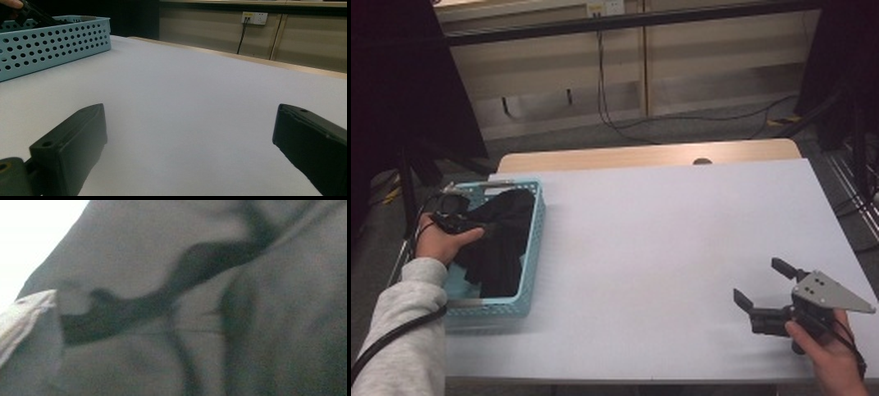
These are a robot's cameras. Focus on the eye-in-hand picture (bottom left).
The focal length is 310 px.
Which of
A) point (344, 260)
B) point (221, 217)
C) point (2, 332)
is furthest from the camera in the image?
point (221, 217)

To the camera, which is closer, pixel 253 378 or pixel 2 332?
pixel 2 332

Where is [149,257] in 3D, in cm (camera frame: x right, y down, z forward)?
(-1.6, -2.8, 21.3)

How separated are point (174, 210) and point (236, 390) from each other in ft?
0.42

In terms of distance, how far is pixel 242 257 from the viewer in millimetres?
227

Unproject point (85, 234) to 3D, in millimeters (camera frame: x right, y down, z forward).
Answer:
(-59, -42, 203)

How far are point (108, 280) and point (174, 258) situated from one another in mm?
48

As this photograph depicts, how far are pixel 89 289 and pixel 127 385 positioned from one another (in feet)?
0.22

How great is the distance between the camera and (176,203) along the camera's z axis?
0.723 feet

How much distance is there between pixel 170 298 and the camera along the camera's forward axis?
0.715 feet

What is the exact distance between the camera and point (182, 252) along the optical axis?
0.710 feet

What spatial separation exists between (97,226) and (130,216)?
2.4 cm

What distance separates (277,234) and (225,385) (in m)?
0.11

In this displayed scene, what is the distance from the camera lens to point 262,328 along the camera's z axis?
0.654ft

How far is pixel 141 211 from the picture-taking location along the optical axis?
214 millimetres

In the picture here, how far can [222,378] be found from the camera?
0.20m

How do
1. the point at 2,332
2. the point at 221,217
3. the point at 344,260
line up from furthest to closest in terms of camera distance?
the point at 221,217 > the point at 344,260 > the point at 2,332

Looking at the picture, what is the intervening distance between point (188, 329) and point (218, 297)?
33 millimetres

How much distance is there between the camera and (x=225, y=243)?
0.733 ft

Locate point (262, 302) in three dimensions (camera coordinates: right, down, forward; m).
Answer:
(0.059, 0.003, 0.206)

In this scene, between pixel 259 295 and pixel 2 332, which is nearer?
pixel 2 332

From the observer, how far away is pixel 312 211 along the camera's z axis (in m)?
0.21

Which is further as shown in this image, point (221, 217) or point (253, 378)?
point (221, 217)
